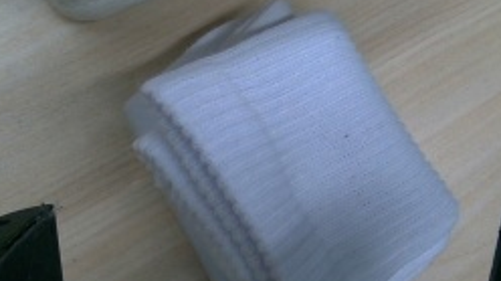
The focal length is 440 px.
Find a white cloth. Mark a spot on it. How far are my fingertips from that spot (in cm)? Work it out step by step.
Where the fingertips would meet: pixel (271, 227), depth ≈ 11.4 cm
White cloth: pixel (302, 182), depth ≈ 10.7 cm
Forward = object depth - fingertip depth = 10.7 - 11.4 = -0.7 cm
Right of the fingertips ≈ 0.7 cm
Down from the fingertips ≈ -1.1 cm
Distance = √(forward² + right² + down²) = √((-0.7)² + 0.7² + (-1.1)²) = 1.5 cm
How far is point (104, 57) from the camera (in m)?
0.133
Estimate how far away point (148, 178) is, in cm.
13.8
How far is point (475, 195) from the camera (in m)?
0.169
